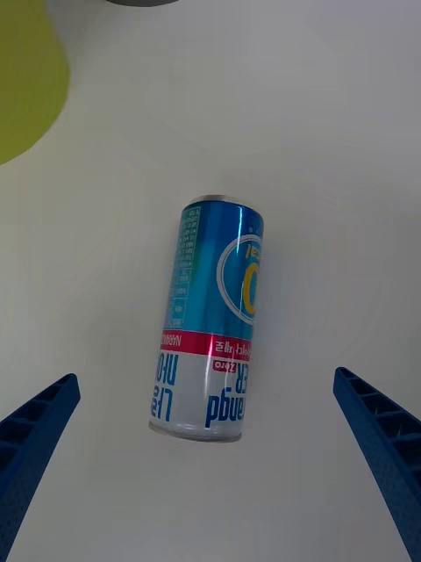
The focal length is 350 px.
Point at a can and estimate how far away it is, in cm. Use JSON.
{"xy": [202, 370], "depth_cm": 17.7}
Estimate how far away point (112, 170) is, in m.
0.27
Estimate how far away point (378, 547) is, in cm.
18.7
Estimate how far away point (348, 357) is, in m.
0.21
